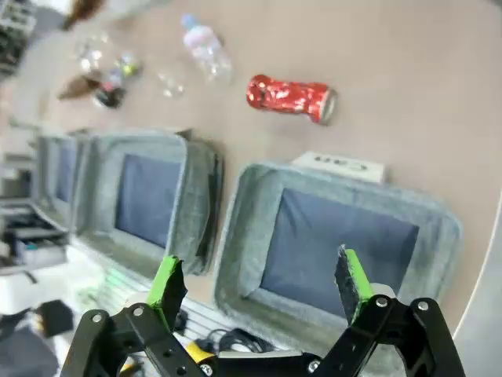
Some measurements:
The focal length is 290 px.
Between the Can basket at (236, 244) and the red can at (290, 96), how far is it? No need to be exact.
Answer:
The distance from the red can at (290, 96) to the Can basket at (236, 244) is 22 centimetres.
